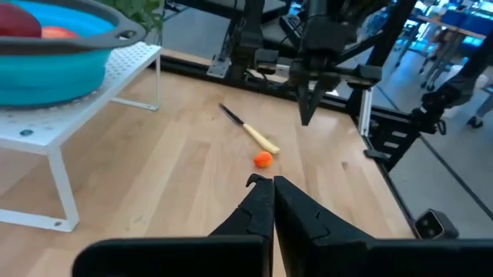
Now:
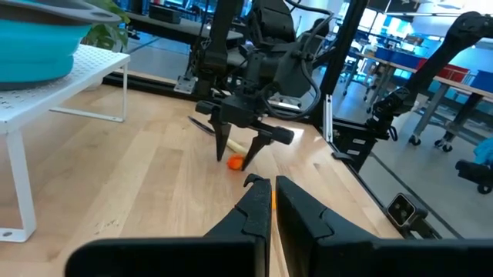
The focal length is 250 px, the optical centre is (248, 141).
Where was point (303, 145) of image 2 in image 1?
[333, 140]
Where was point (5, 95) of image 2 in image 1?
[46, 114]
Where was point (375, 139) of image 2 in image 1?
[419, 133]
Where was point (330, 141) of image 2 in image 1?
[364, 136]
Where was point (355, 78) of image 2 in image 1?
[413, 45]
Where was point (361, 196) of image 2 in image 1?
[388, 203]
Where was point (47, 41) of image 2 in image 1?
[77, 66]
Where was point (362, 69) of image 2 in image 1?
[423, 35]
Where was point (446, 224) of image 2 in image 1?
out of view
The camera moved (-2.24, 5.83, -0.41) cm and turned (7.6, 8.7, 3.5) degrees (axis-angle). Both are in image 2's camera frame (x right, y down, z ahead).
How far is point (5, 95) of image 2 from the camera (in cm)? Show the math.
In image 1: (46, 114)
Lens distortion: small
With the camera's turn undone = (46, 114) rotated by (-7.6, -8.7, -3.5) degrees = (-26, 161)
Disparity in y = 161 - 95 = 66 px
Pixels from centre = 161 - 141 = 20 px
Depth = (focal length * move down - pixels from centre * move ahead) / disparity = (250 * 5.83 - 20 * (-0.41)) / 66 = (1457.5 - (-8.2)) / 66 = 1465.7 / 66 = 22.2 cm
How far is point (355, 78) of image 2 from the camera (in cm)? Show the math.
In image 1: (413, 45)
Lens distortion: small
With the camera's turn undone = (413, 45) rotated by (-7.6, -8.7, -3.5) degrees = (354, 80)
Disparity in y = 80 - 78 = 2 px, too small to triangulate
Estimated depth ≈ 478.1 cm
